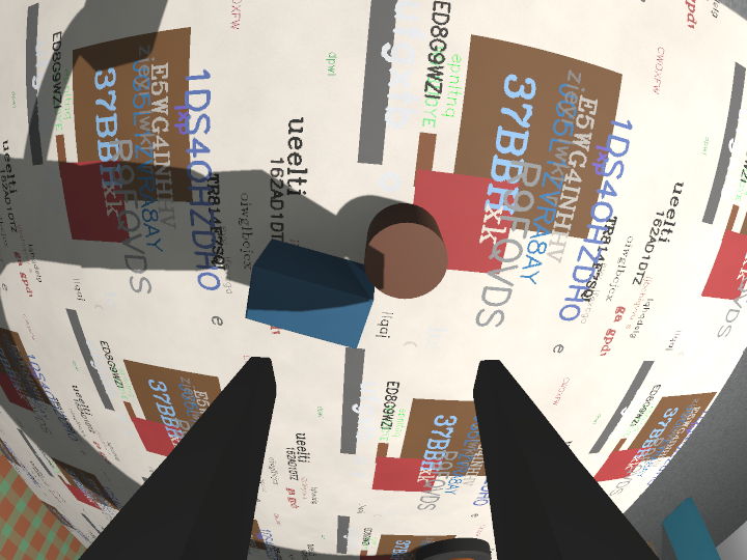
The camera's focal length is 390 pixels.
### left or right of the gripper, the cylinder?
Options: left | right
right

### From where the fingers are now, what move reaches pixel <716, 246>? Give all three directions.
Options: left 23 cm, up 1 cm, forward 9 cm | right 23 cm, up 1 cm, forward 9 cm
right 23 cm, up 1 cm, forward 9 cm

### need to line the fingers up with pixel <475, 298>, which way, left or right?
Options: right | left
right

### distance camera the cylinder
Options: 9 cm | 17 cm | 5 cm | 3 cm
17 cm

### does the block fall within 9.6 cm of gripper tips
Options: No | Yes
Yes

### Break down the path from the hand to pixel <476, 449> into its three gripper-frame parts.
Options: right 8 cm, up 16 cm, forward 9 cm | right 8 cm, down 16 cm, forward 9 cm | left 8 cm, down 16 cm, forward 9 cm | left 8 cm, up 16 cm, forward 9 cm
right 8 cm, down 16 cm, forward 9 cm

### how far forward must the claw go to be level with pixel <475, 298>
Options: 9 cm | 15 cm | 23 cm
9 cm

